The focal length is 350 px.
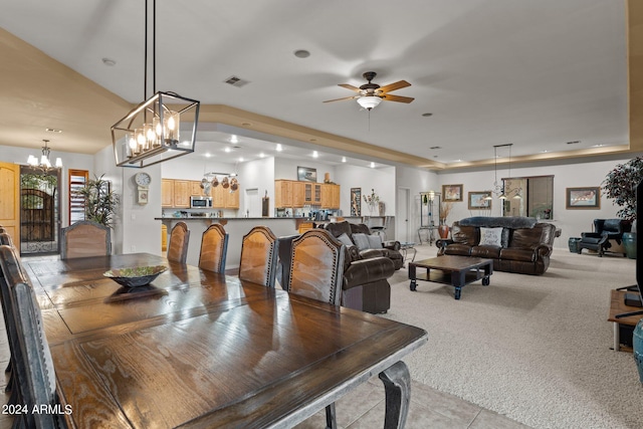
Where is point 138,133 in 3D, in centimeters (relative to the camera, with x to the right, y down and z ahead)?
(-136, -61, 262)

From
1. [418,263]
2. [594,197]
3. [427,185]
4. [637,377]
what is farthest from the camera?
[427,185]

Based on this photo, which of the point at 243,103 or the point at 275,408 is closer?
the point at 275,408

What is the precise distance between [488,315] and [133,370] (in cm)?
361

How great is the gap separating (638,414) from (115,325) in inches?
107

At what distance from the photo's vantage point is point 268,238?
2355mm

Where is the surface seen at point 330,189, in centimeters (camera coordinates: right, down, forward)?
(26, -76, 1070)

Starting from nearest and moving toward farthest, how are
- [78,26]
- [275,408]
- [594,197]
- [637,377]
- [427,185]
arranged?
1. [275,408]
2. [637,377]
3. [78,26]
4. [594,197]
5. [427,185]

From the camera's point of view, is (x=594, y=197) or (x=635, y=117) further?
(x=594, y=197)

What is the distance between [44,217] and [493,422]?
31.0ft

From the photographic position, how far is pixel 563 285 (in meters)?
5.17

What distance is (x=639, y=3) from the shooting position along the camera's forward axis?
94.1 inches

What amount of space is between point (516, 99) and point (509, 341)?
3.68 meters

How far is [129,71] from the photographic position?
12.8 ft

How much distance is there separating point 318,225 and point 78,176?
221 inches

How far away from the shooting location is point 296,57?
3666 mm

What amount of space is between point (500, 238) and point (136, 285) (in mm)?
6450

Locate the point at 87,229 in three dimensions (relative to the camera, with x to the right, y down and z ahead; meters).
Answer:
(-2.44, 0.16, 3.67)

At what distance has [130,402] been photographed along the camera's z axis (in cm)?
87

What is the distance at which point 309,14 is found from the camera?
2.87 meters

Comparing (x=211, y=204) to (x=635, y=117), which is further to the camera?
(x=211, y=204)

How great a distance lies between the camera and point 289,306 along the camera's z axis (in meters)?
1.69

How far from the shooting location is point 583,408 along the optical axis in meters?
2.00
